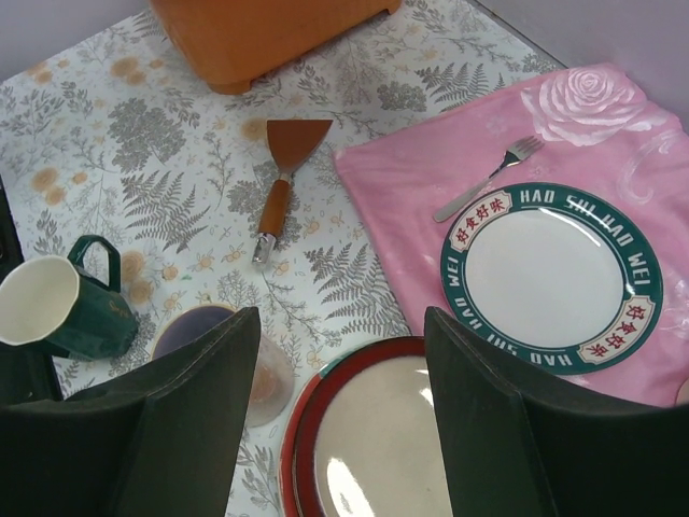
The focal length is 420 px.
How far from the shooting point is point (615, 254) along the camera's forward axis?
0.411m

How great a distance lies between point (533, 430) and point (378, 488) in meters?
0.323

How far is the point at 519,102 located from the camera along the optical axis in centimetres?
50.5

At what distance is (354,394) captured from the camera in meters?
0.377

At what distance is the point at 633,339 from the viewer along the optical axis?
367mm

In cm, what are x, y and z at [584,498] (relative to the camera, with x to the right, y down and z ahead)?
(3.2, 3.1, 5.6)

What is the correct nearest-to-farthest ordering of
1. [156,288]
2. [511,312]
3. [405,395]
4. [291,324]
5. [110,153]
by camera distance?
[405,395] < [511,312] < [291,324] < [156,288] < [110,153]

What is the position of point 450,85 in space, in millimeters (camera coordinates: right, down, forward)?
(138, -232, 550)

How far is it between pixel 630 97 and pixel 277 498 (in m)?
0.560

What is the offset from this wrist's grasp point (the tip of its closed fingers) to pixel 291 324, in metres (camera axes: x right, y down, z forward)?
(-0.054, 0.045, 0.292)

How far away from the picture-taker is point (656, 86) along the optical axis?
1.536ft

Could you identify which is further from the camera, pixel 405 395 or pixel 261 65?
pixel 261 65

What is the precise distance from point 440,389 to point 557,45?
587 millimetres

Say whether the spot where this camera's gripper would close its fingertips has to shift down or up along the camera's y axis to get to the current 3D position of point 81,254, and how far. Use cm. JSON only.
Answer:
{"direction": "up", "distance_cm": 2.7}

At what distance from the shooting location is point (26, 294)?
383mm

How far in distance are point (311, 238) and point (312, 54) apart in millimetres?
304

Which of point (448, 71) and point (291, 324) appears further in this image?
point (448, 71)

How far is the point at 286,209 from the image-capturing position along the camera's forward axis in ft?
1.613

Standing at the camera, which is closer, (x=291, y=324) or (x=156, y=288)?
(x=291, y=324)

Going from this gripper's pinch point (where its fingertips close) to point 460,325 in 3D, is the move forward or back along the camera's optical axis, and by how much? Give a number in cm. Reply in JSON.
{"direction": "back", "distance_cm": 2.8}

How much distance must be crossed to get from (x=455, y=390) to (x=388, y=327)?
1.051 feet

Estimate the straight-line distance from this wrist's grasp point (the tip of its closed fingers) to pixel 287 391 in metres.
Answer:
0.271

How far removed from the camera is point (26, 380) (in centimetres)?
45.7

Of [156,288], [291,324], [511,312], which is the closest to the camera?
[511,312]

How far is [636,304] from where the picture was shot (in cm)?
38.4

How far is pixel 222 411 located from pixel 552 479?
0.076 meters

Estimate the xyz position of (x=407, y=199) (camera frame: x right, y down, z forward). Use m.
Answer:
(0.070, -0.071, 0.476)
